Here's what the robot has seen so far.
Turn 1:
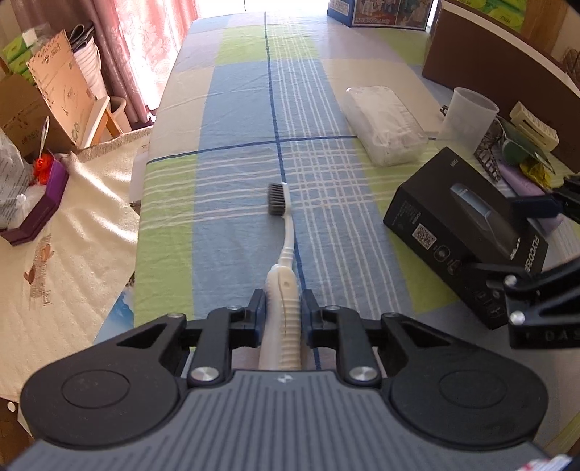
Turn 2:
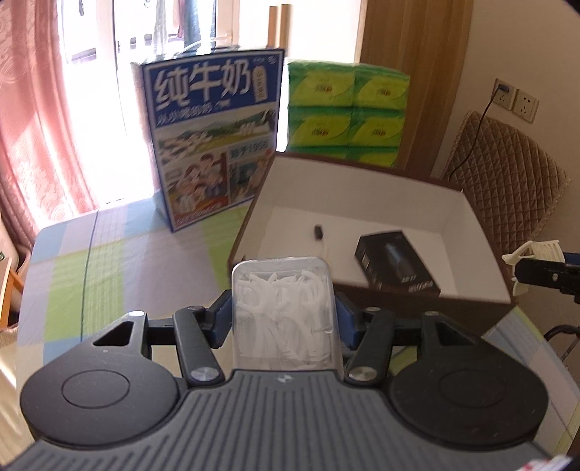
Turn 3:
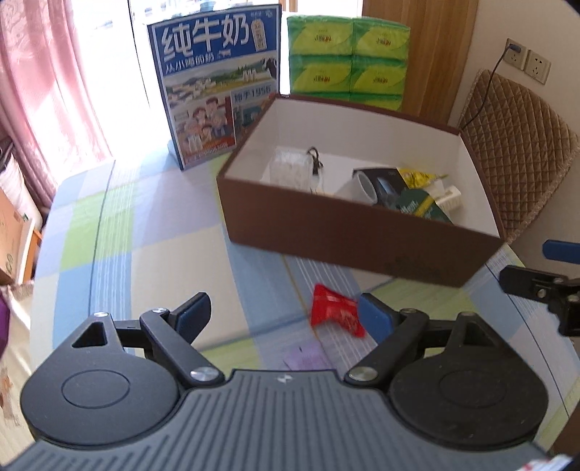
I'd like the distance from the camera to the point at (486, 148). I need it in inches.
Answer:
27.0 inches.
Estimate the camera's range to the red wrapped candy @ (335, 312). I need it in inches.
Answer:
11.5 inches.
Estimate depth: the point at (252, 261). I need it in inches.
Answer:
14.3 inches.
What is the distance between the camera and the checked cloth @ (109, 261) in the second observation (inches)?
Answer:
15.1 inches.
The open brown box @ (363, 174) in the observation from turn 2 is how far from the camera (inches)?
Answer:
17.0 inches.
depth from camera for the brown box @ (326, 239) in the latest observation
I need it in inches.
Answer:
12.5 inches.
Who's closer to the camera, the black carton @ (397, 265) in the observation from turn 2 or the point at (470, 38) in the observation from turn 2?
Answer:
The black carton @ (397, 265) in the observation from turn 2.
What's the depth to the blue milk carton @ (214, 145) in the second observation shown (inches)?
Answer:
15.6 inches.
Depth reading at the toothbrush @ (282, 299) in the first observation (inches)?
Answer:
5.2 inches.
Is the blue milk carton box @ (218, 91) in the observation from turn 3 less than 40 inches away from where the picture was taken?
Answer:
Yes.
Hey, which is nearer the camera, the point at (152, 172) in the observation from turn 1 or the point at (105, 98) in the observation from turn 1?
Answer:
The point at (152, 172) in the observation from turn 1.
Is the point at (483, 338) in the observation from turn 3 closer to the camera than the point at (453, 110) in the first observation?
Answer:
Yes.
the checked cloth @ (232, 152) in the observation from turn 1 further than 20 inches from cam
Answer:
No.
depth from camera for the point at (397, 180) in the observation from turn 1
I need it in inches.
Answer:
8.9 inches.
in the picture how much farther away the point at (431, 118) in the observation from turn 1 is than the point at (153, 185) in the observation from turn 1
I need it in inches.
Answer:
2.0 inches.
